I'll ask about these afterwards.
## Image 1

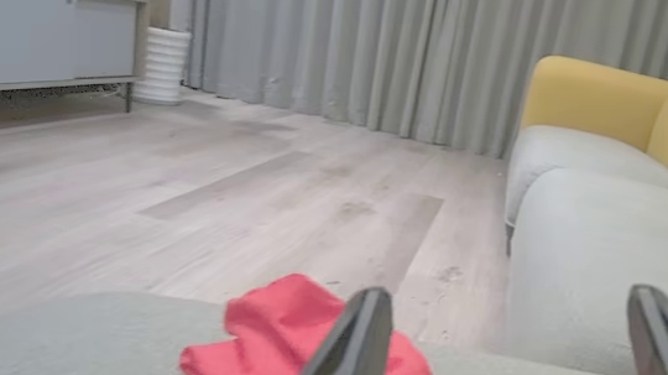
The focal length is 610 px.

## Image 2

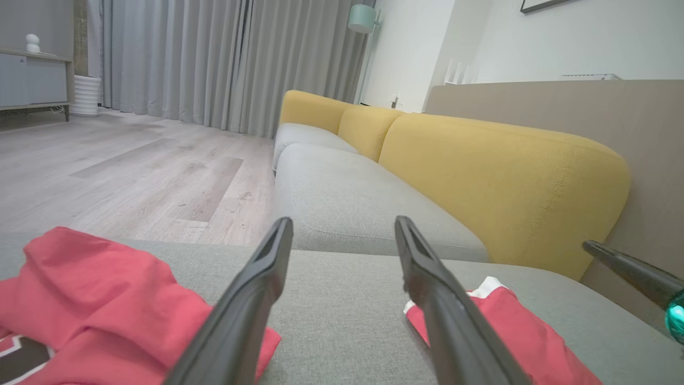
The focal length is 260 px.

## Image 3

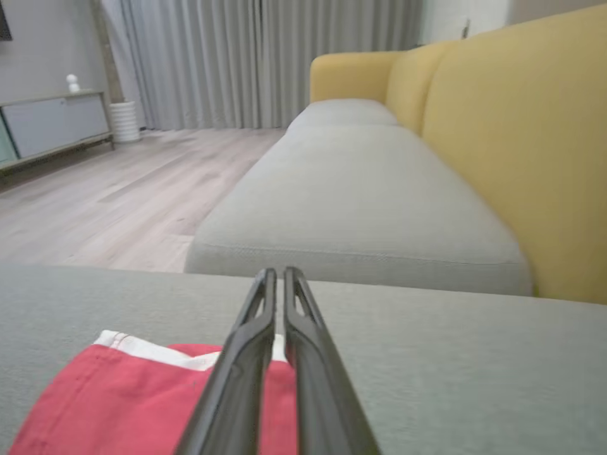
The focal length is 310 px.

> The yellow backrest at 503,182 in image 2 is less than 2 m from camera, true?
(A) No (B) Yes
(B)
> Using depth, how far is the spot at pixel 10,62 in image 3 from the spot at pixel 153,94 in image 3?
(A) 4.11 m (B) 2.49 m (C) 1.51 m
(C)
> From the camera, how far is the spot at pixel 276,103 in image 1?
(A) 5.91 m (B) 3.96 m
(B)
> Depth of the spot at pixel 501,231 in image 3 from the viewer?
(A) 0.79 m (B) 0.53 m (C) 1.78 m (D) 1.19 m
(B)
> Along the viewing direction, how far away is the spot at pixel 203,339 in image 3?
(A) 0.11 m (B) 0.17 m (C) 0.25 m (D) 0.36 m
(C)
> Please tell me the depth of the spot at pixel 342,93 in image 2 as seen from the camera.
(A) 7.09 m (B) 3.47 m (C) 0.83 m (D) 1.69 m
(B)
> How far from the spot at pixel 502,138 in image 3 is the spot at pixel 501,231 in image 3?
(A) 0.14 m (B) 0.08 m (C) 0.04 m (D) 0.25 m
(D)
